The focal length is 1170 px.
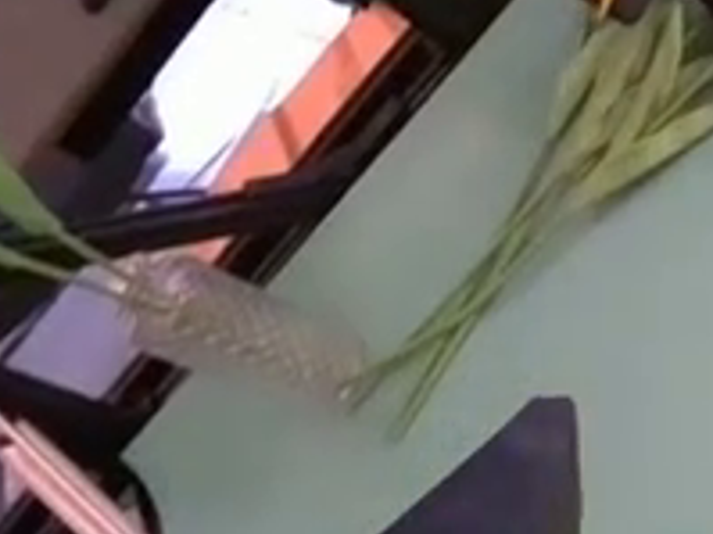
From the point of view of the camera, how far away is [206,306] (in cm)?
61.7

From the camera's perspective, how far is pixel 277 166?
0.867 metres

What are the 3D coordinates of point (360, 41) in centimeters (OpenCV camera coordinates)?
(0.7, -16.1, 84.7)

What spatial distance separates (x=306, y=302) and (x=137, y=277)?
140 mm

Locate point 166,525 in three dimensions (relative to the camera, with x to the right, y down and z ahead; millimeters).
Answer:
(-111, 159, 763)

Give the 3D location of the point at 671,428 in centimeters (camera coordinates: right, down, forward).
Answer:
(13.3, 6.8, 47.6)

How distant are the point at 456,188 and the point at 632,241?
0.479 feet

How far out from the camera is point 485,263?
61.5cm

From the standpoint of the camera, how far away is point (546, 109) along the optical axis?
630 millimetres

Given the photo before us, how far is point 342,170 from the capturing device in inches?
29.19

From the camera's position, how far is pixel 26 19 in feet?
4.142

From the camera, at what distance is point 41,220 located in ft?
1.870

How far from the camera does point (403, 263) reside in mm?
674

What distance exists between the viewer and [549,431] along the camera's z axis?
3.70 inches
